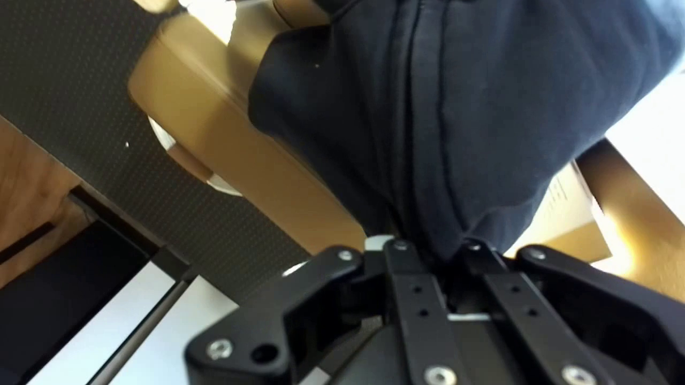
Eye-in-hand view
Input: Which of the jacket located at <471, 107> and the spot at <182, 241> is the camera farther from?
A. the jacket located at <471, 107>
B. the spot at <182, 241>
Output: B
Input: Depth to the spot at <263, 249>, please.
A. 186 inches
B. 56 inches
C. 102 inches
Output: B
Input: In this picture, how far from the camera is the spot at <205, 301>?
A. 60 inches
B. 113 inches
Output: A
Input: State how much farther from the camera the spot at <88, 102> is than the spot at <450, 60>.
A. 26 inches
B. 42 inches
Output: B
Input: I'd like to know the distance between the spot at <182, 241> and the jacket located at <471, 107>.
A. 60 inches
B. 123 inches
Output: A
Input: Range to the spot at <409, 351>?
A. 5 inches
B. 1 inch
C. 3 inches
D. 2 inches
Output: C
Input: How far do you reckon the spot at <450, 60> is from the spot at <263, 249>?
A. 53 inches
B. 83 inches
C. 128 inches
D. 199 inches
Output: A
